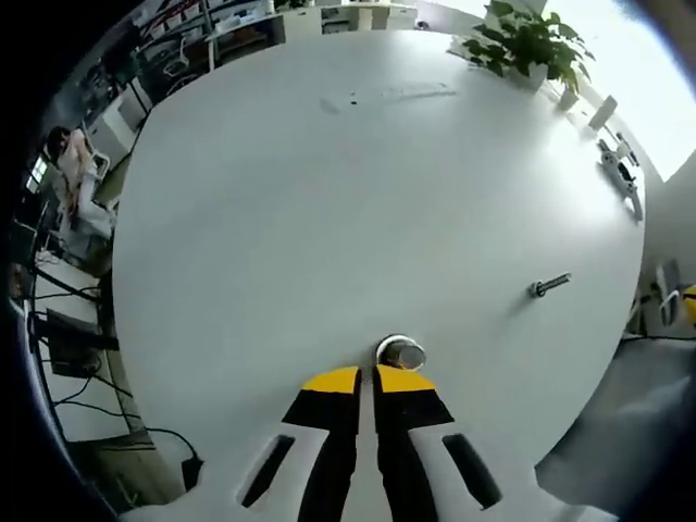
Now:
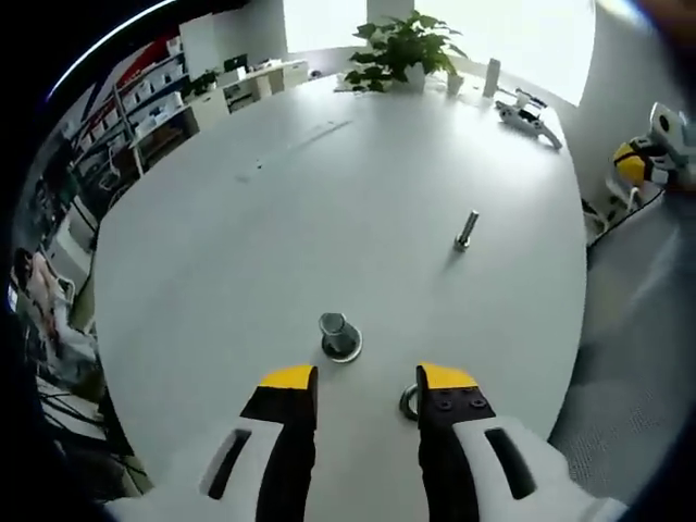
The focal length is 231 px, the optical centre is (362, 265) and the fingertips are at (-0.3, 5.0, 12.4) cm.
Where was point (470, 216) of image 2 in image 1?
[560, 277]
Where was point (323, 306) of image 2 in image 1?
[375, 299]
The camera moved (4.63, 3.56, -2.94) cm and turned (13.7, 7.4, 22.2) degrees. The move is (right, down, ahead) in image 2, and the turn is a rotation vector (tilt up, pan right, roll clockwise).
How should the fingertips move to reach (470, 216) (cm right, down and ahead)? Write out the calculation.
In image 1: (560, 277)
Lens distortion: too large to triangulate
Depth ≈ 22.0 cm
Right of the camera ≈ 11.3 cm
Down from the camera ≈ -5.1 cm
From the fingertips = (right, down, depth) - fingertips = (11.3, -5.1, 22.0) - (-0.3, 5.0, 12.4) = (11.6, -10.1, 9.6) cm
Between the fingers? no
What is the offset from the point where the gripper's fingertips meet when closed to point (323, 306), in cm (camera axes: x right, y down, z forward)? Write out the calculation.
In image 1: (375, 299)
Lens distortion: small
With the camera's turn undone = (375, 299) rotated by (-13.7, -7.4, -22.2) degrees = (369, 355)
Shift in y = 355 - 306 = 49 px
Pixels from centre = 355 - 265 = 90 px
Depth = (focal length · move down - pixels from centre · move ahead) / shift = (231 · 3.56 - 90 · (-2.94)) / 49 = (822.36 - (-264.6)) / 49 = 1086.96 / 49 = 22.2 cm
Right of the camera ≈ -3.9 cm
Down from the camera ≈ 4.0 cm
From the fingertips = (right, down, depth) - fingertips = (-3.9, 4.0, 22.2) - (-0.3, 5.0, 12.4) = (-3.6, -1.0, 9.8) cm
Between the fingers? no
